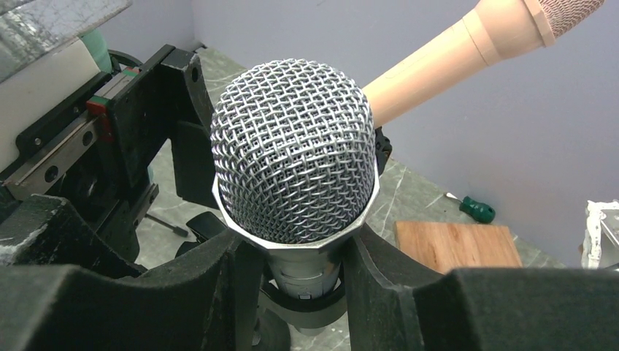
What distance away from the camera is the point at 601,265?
0.29 m

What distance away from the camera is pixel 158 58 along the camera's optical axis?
0.15 m

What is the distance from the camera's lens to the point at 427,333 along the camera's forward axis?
0.04 meters

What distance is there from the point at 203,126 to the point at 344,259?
4.00 inches

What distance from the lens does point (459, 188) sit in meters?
0.60

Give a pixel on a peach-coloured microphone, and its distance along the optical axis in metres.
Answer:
(467,44), 0.192 metres

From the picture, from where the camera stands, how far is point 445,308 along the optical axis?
0.04 meters

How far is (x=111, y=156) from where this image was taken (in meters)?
0.14

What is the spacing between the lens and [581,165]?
0.46 metres

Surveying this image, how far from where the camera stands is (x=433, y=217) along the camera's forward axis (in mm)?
585

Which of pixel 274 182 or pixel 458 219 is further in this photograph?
pixel 458 219

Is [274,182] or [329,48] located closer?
[274,182]

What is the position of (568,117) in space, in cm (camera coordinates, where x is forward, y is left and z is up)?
(43.0, -34.8, 7.8)

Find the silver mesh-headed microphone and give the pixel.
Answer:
[295, 175]

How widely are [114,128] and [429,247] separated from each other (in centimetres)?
51.2

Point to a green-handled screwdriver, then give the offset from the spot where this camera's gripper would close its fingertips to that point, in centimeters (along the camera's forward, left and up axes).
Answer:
(478, 210), offset (43.1, -30.6, -4.9)

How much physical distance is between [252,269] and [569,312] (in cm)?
9.3

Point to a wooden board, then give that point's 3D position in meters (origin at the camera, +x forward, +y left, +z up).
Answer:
(456, 245), at (0.546, -0.244, -0.123)

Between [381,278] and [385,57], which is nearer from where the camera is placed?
[381,278]

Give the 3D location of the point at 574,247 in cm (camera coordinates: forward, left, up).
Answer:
(54.3, -45.0, -12.7)

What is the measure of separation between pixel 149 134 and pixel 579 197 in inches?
23.52
